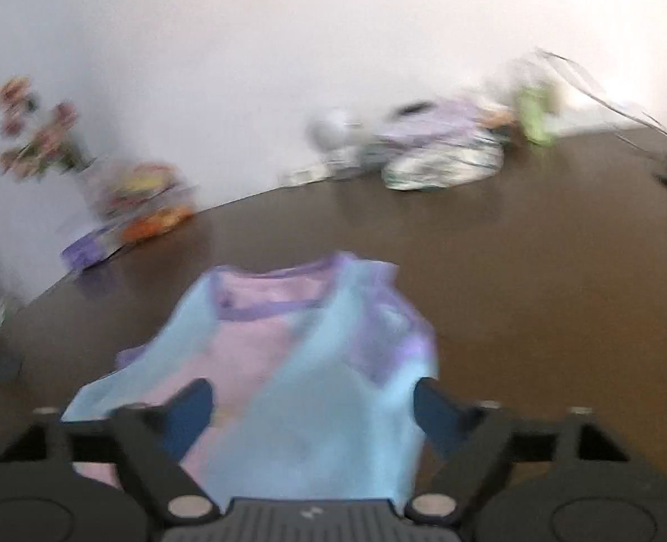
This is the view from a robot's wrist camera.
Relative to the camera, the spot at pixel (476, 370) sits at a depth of 22.8 cm.
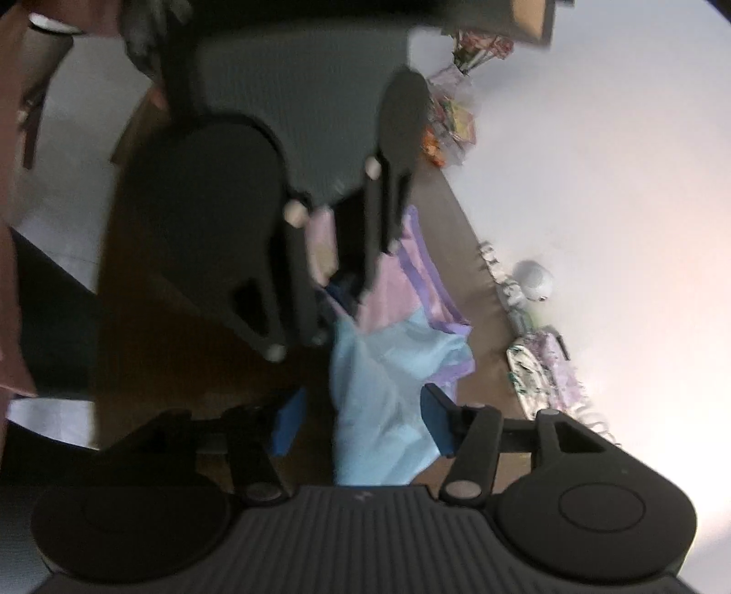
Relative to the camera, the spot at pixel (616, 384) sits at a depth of 59.4 cm.
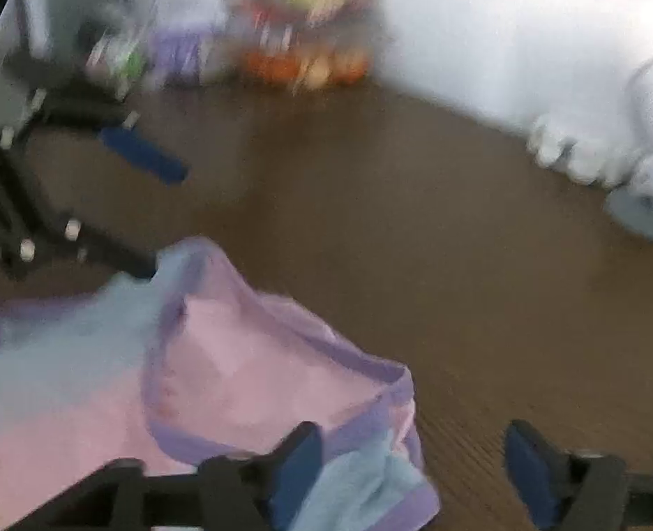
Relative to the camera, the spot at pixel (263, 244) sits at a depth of 36.1 cm.
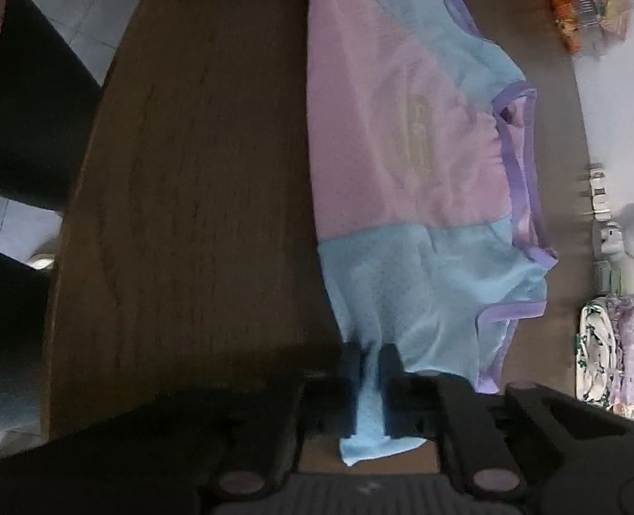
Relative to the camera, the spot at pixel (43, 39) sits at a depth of 26.1 cm.
